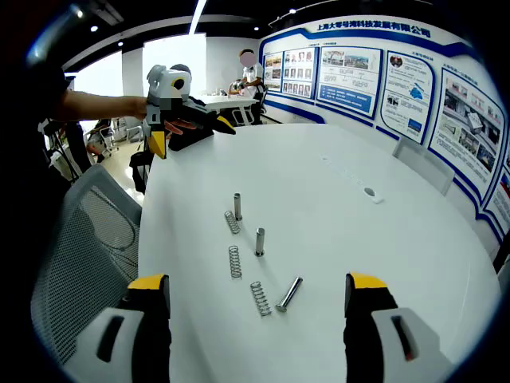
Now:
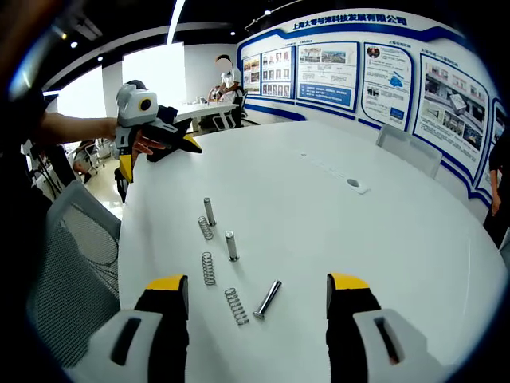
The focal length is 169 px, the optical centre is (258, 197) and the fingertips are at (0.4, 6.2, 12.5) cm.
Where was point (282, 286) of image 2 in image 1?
[303, 282]
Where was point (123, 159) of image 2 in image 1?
[155, 135]
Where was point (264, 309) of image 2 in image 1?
[287, 302]
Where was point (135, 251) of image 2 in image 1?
[156, 239]
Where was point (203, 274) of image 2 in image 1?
[230, 266]
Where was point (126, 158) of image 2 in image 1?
[159, 134]
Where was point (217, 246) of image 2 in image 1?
[243, 241]
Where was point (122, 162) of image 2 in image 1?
[154, 138]
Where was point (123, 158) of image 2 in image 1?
[156, 134]
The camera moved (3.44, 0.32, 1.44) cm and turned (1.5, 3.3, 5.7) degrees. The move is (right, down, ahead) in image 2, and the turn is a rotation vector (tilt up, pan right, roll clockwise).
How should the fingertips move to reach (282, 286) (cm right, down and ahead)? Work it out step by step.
Match in image 1: (303, 282)
Lens distortion: too large to triangulate
Depth ~ 21.0 cm
Right of the camera ~ 3.4 cm
Down from the camera ~ 12.3 cm
Offset = (right, down, depth) - fingertips = (3.4, 12.3, 21.0) - (0.4, 6.2, 12.5) = (3.0, 6.1, 8.5) cm
Between the fingers? no
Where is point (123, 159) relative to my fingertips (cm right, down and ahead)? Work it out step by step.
Match in image 1: (155, 135)
Lens distortion: too large to triangulate
Depth ~ 18.9 cm
Right of the camera ~ -20.4 cm
Down from the camera ~ -5.8 cm
Offset = (right, down, depth) - fingertips = (-20.4, -5.8, 18.9) - (0.4, 6.2, 12.5) = (-20.8, -12.0, 6.4) cm
Between the fingers? no
